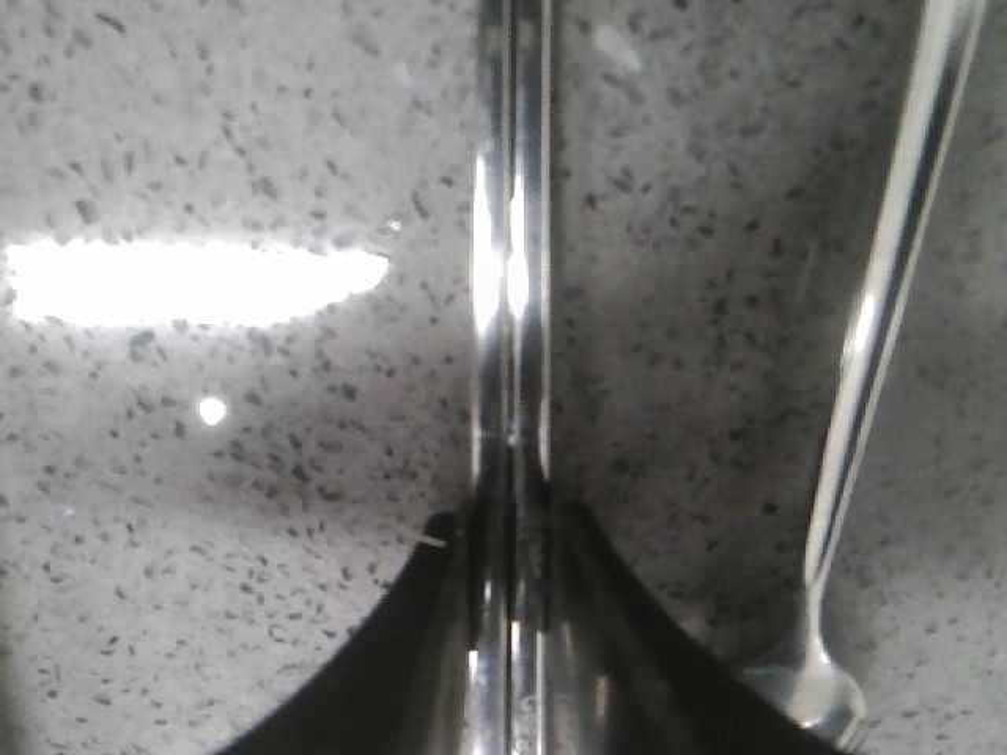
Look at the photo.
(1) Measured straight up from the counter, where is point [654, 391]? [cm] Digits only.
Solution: 0.0
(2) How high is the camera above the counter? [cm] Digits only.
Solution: 10.9
